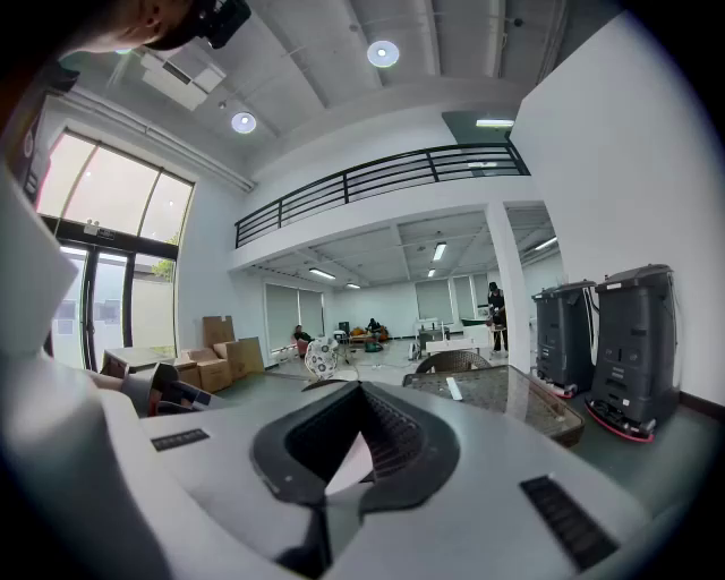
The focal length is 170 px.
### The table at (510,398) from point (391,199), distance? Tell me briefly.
2.49 meters

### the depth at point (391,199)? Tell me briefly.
2.23 meters, roughly.

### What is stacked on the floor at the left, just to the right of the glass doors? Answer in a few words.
Cardboard boxes

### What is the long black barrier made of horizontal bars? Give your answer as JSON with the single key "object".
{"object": "balcony railing"}

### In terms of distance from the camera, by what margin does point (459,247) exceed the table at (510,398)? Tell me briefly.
Looks like 3.51 meters.

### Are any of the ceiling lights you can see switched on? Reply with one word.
Yes

